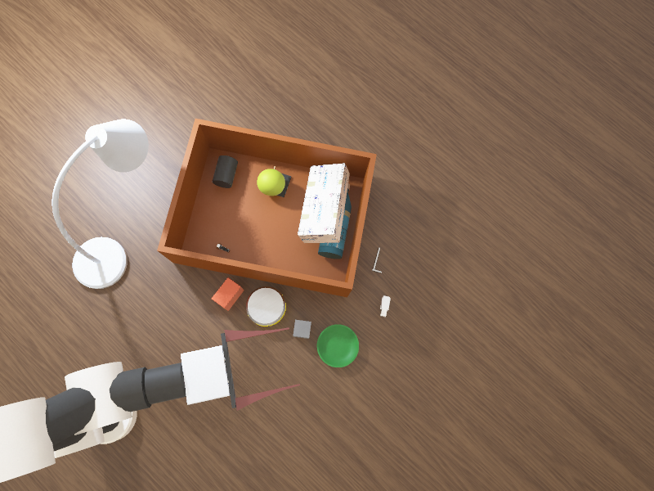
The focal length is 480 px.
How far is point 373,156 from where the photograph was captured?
102.8cm

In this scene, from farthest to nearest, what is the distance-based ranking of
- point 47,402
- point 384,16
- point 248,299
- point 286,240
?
point 384,16, point 286,240, point 248,299, point 47,402

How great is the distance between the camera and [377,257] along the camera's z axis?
1.093 metres

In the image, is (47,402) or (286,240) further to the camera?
(286,240)

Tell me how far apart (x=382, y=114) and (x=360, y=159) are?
20.7 cm

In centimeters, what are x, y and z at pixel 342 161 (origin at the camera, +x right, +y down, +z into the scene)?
(3.6, -18.8, 107.2)

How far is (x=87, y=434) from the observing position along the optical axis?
80.6 cm

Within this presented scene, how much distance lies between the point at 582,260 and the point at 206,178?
905 millimetres

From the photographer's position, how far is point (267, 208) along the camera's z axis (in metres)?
1.112

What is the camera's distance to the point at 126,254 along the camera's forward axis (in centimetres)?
106.7

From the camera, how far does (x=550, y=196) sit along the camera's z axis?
115.4 centimetres

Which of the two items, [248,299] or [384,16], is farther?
[384,16]

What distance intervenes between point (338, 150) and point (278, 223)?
22.0 cm

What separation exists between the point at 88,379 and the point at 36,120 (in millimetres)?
760

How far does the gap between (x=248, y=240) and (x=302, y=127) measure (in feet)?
1.027

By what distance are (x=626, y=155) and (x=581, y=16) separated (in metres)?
0.406

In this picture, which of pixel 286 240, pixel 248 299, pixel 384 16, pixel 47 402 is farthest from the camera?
pixel 384 16

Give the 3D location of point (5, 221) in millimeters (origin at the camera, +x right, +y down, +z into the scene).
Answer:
(-729, -55, 1079)

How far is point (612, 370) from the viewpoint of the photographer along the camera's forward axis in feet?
3.480

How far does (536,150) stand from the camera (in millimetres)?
1182

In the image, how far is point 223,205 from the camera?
43.63 inches

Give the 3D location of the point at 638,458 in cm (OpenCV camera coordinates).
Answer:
(66.7, 45.5, 101.8)
